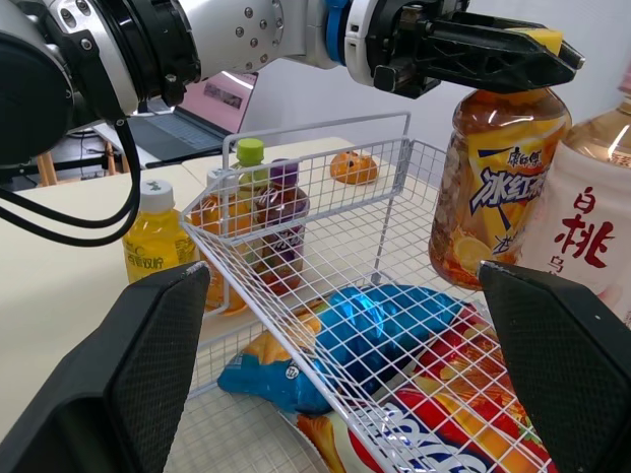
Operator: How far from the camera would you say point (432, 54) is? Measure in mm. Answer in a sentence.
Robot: It's about 199 mm away.
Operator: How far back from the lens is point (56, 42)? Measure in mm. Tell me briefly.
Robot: Around 194 mm.
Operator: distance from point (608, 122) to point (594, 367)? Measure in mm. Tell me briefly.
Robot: About 152 mm.
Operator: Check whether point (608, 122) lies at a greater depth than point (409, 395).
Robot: no
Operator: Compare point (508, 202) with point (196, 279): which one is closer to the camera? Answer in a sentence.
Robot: That would be point (196, 279).
